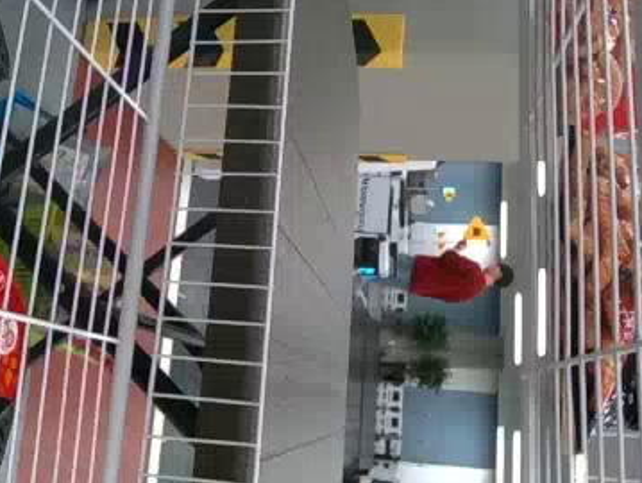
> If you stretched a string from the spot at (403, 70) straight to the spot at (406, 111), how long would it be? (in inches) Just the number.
9.1
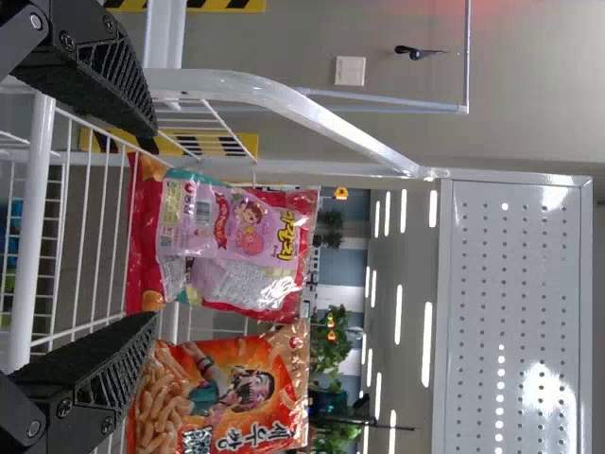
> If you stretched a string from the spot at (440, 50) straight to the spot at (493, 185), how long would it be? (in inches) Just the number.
48.6
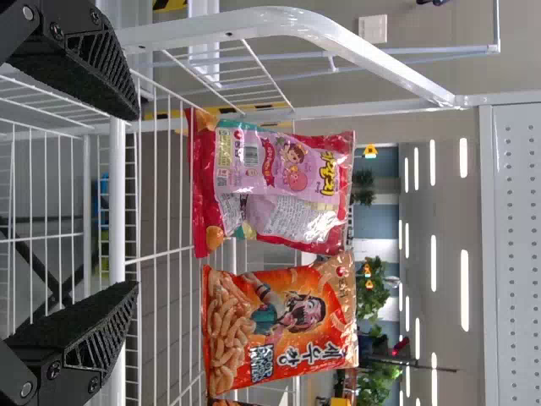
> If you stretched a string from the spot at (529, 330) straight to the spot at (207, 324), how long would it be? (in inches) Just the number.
15.7
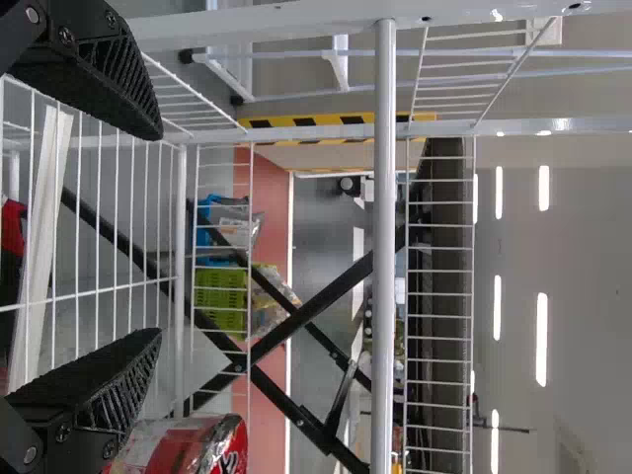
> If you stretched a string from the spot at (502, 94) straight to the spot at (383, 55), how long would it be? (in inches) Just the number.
54.6
